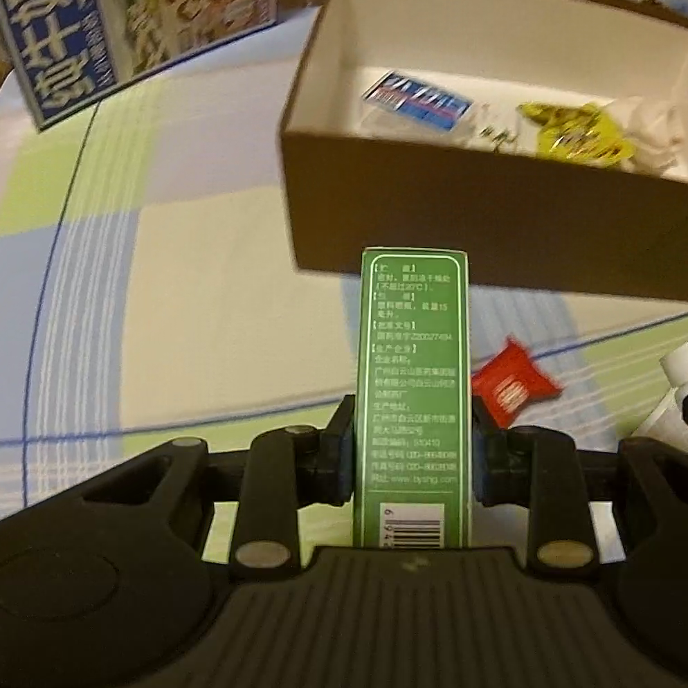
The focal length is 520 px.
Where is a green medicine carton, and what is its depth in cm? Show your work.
Position in the image: (414, 368)
Edge pixels: (355, 397), (470, 399)
Span in the image = sqrt((470 - 355)^2 + (399 - 397)^2) = 115 px
True span: about 2.9 cm
Distance from the camera = focal length * true span / span in the image = 520 * 2.9 / 115 = 13.1 cm
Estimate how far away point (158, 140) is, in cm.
38.6
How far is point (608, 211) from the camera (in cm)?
27.0
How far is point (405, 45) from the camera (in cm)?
44.2
